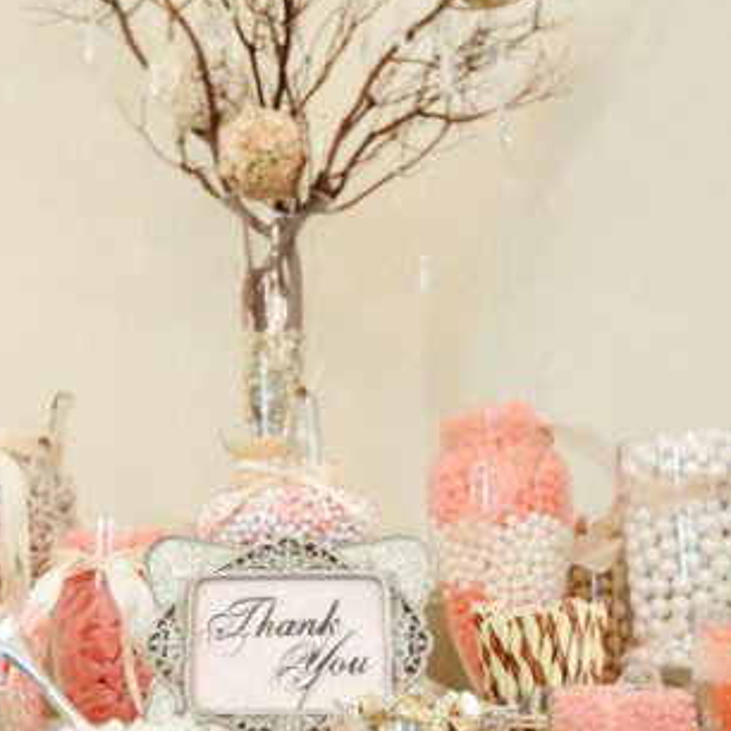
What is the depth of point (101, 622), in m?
1.089
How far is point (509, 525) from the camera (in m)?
1.235
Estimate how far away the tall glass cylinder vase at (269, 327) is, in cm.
157.1
